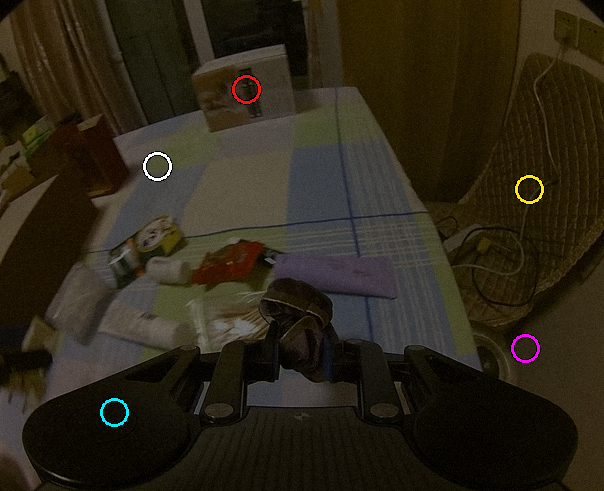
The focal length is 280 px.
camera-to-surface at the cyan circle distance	4.8 cm
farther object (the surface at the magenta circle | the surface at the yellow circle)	the surface at the magenta circle
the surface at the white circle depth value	45.8 cm
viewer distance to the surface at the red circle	44.6 cm
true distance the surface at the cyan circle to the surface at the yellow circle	74.8 cm
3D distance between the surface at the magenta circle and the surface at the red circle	95.0 cm
